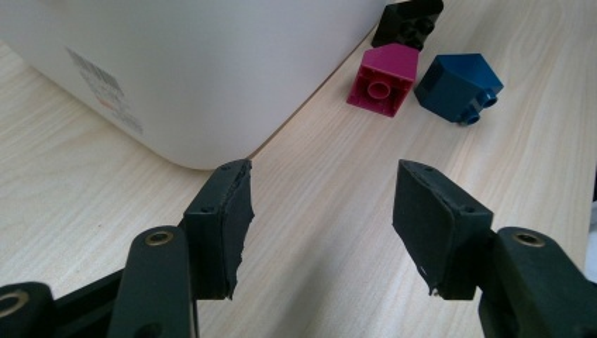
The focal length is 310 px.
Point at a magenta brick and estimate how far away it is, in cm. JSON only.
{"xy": [386, 73], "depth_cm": 17.0}
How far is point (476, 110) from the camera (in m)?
0.189
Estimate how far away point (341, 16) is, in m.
0.151
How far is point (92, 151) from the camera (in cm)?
15.8
